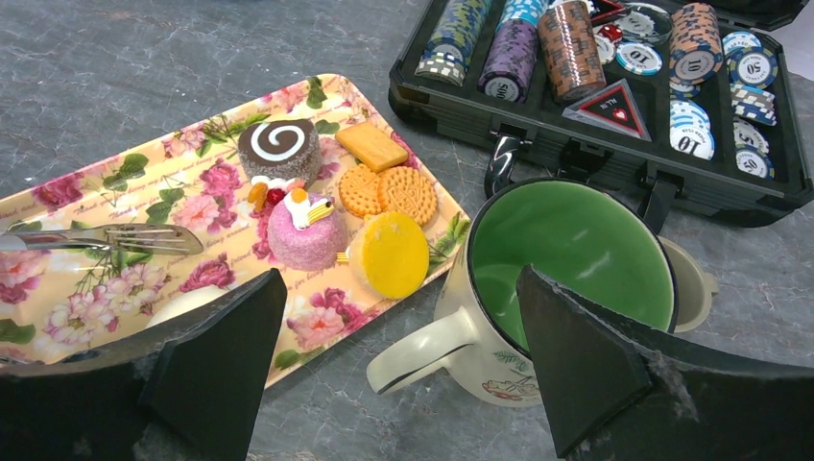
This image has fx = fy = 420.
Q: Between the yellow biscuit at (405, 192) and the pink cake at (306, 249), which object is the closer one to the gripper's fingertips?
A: The pink cake
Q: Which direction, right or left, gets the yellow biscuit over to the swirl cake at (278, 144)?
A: Left
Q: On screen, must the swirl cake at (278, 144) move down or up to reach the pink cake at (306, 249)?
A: Down
